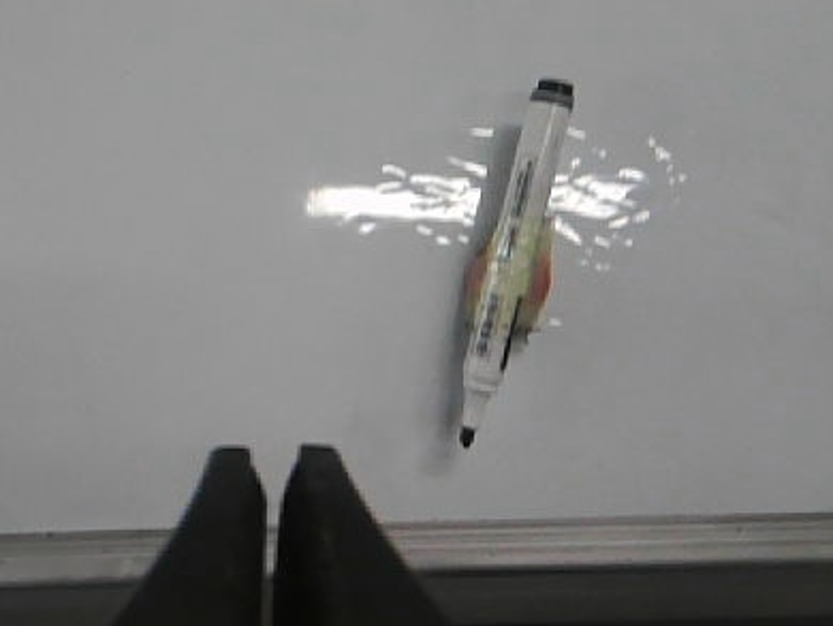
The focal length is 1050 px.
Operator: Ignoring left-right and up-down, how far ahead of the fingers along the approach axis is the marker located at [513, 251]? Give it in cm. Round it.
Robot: approx. 25 centimeters
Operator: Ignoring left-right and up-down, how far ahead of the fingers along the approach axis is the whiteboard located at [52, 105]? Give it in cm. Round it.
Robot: approx. 29 centimeters
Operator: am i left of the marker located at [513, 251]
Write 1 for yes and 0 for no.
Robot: 1
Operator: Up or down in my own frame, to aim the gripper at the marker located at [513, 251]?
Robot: down
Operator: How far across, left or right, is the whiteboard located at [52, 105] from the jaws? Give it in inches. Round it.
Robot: 3 inches left
